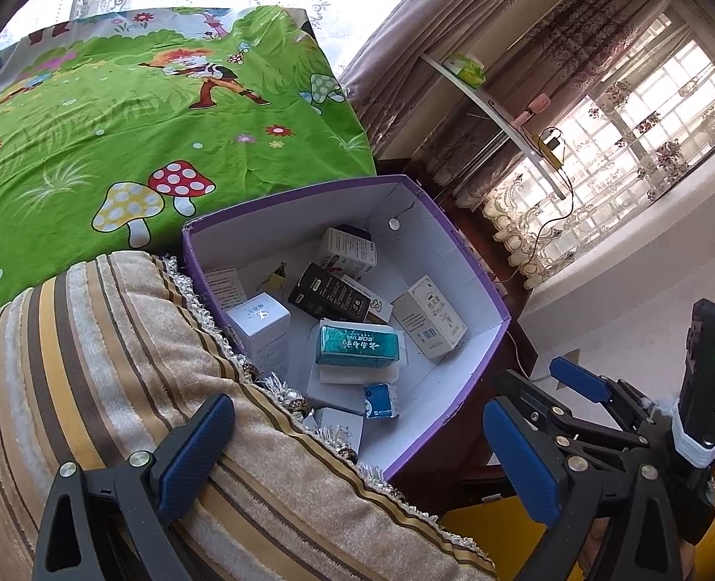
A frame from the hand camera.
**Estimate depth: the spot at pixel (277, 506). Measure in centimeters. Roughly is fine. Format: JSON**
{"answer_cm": 8}

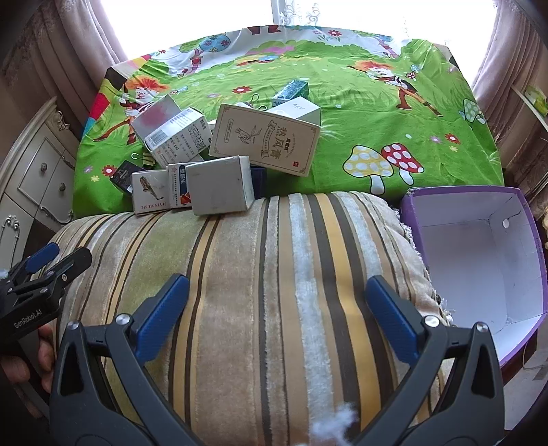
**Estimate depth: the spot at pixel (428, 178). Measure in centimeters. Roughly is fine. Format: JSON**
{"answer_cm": 22}

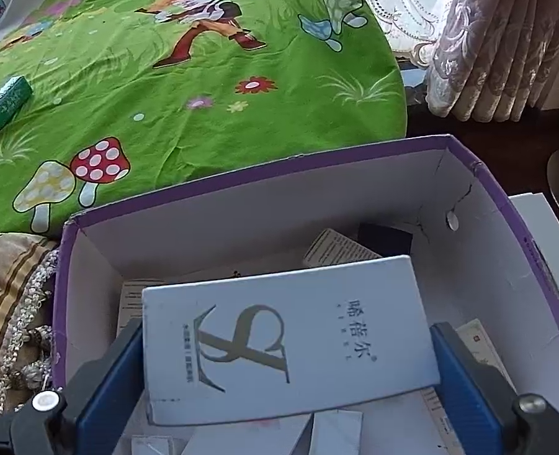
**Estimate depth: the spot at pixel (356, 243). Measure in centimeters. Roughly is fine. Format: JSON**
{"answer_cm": 31}

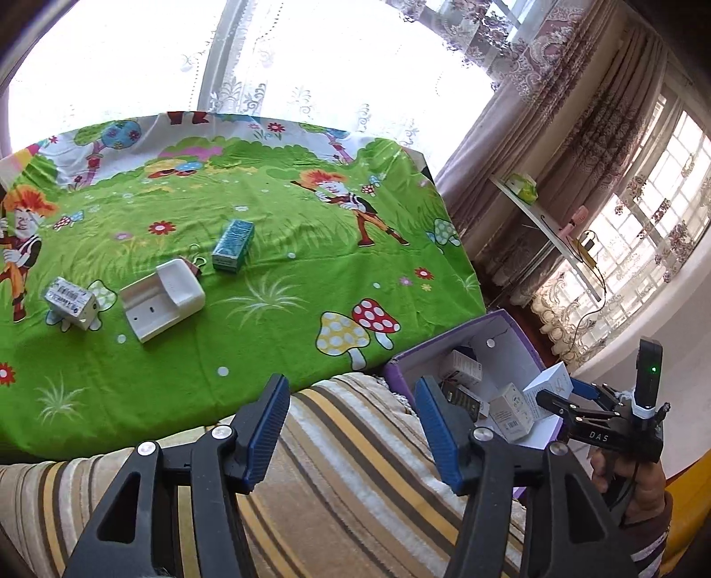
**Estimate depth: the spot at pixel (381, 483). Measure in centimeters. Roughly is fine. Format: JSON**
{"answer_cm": 15}

